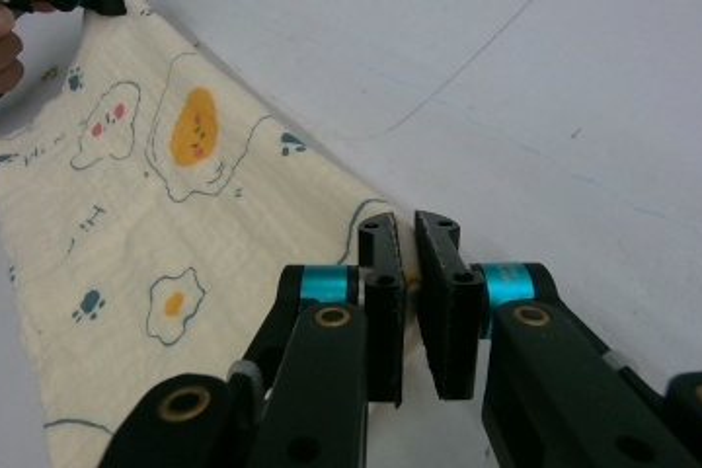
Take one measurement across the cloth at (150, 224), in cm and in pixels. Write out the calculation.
Physical size ≈ 14.9 cm
Edges: (33, 366), (254, 98)
Size in the image = sqrt((254 - 33)^2 + (366 - 98)^2) = 347 px
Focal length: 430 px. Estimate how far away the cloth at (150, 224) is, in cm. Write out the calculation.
Distance = focal length * physical size / size in the image = 430 * 14.9 / 347 = 18.5 cm
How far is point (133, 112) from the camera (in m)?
0.235
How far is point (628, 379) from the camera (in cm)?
6.0
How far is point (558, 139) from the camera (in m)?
0.137
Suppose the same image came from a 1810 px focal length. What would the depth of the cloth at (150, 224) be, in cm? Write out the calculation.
Distance = focal length * physical size / size in the image = 1810 * 14.9 / 347 = 77.7 cm
